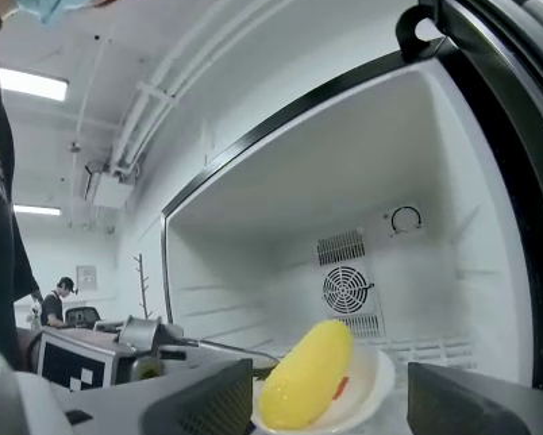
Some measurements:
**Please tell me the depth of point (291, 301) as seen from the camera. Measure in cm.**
38.1

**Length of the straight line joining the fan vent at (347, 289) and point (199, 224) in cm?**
26.1

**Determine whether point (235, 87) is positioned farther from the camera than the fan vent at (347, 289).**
yes

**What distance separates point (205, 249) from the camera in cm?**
35.1

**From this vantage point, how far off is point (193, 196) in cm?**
26.7

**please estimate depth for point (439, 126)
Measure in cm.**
12.0

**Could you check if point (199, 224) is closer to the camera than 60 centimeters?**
yes

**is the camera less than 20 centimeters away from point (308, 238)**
no

